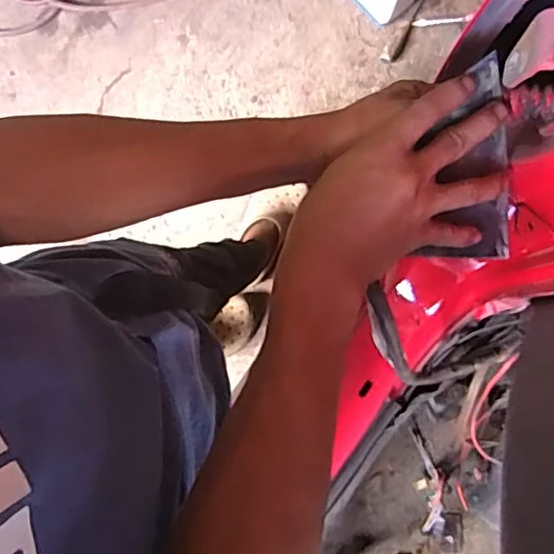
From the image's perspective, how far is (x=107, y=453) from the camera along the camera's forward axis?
0.314 m

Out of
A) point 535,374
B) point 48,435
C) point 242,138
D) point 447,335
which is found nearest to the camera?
point 48,435

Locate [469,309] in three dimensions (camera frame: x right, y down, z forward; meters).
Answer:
(0.187, 0.028, 0.603)

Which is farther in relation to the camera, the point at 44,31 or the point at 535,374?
the point at 44,31

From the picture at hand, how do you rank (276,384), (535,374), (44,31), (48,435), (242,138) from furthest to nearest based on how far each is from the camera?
(44,31) > (535,374) > (242,138) > (276,384) > (48,435)

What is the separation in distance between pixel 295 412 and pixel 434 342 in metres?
0.351

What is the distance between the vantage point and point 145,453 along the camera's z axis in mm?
338

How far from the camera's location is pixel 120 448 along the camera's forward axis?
32.5 cm

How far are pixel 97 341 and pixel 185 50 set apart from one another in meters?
1.228

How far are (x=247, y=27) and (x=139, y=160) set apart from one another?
1196mm

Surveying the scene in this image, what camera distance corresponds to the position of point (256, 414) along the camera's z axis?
12.87 inches

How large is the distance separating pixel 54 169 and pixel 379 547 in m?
0.603

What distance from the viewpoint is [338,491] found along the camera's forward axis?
0.640 m

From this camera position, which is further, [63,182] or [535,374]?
[535,374]

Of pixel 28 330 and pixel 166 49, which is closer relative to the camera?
pixel 28 330

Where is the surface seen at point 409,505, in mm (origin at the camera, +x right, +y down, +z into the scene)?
(156, 263, 773)

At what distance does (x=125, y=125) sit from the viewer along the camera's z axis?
35.1 centimetres

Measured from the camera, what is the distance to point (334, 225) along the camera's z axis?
0.337m

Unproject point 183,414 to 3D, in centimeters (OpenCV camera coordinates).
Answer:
(-6.8, 9.5, 45.0)

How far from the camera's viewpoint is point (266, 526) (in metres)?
0.310

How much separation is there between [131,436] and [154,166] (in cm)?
15.0

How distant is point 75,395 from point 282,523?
4.69 inches

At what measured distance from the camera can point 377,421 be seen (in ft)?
2.127
